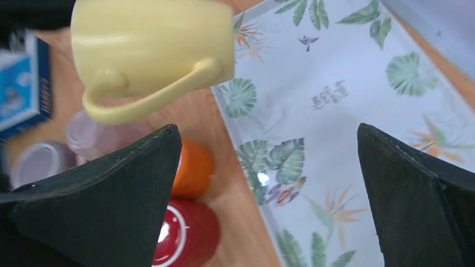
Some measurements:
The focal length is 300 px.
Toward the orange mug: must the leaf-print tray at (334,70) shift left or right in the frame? Left
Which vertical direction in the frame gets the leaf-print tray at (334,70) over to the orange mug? Down
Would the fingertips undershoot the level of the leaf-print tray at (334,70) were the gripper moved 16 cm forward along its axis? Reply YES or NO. YES
